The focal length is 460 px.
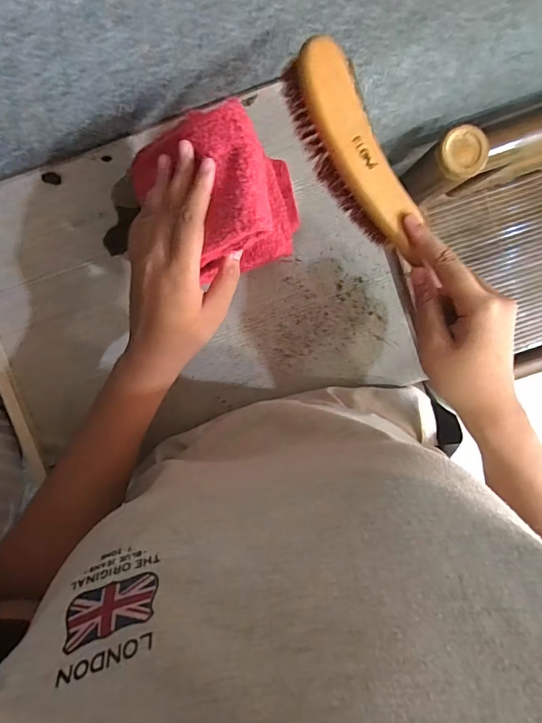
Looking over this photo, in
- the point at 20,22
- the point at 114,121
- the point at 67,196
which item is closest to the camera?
the point at 20,22

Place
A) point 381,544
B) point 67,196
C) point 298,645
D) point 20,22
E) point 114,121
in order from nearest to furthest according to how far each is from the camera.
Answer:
1. point 298,645
2. point 381,544
3. point 20,22
4. point 114,121
5. point 67,196

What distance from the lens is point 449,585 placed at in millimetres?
184

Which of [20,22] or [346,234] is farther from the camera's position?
[346,234]

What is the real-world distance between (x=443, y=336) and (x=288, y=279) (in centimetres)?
15.8

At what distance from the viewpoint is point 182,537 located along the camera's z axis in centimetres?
22.1

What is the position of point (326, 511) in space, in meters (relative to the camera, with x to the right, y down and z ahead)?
(0.027, 0.072, 0.218)

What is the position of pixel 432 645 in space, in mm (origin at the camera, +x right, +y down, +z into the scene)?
(58, 103, 165)

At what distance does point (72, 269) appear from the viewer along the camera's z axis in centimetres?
42.1

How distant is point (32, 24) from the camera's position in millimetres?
250

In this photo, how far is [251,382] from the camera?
1.426 feet

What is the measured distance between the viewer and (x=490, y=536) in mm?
200

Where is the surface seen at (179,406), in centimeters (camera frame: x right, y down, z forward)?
(-8.6, 4.2, 43.1)

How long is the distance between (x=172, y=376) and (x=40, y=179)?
227 millimetres

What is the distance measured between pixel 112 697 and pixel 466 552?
0.152m

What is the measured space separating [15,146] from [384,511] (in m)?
0.379

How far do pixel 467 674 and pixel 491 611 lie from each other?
0.089ft

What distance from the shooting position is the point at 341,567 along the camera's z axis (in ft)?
0.638

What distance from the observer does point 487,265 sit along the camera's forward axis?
1022 mm

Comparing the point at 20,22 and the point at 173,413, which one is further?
the point at 173,413

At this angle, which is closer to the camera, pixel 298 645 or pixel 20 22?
pixel 298 645

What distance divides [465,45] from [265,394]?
1.321 feet

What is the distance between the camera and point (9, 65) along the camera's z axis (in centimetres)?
27.3
